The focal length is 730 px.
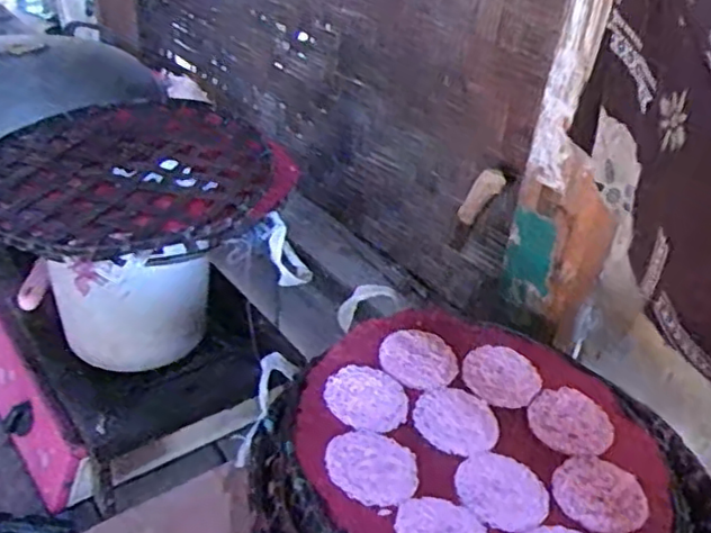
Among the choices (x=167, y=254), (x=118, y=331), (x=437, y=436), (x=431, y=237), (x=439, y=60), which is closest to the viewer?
(x=437, y=436)

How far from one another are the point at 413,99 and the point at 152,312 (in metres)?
0.54

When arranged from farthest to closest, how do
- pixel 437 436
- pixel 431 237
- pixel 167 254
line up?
pixel 431 237
pixel 167 254
pixel 437 436

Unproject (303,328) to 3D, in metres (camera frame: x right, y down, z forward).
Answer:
(-0.095, 0.113, 1.328)

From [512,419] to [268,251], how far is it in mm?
351

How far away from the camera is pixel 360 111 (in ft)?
4.40

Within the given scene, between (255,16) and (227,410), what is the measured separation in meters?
0.95

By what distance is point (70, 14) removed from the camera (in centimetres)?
244.9

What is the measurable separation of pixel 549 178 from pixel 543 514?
398mm

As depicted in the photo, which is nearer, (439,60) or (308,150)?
(439,60)

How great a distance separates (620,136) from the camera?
2.331 ft

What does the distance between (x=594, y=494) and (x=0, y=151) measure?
2.637 feet

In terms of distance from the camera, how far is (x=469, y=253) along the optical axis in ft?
3.87

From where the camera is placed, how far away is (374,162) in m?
1.38

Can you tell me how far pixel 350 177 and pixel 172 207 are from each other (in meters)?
0.67

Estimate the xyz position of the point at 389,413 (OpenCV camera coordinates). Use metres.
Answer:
(0.032, 0.138, 0.690)

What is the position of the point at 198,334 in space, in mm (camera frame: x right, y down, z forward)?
(-226, 98, 1057)

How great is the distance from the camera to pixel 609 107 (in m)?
0.71

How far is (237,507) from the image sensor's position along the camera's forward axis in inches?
29.96

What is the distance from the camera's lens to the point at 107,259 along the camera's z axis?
2.533 feet

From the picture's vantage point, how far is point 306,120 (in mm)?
1451

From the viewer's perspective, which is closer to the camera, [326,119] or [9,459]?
[9,459]

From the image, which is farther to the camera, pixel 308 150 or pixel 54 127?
pixel 308 150
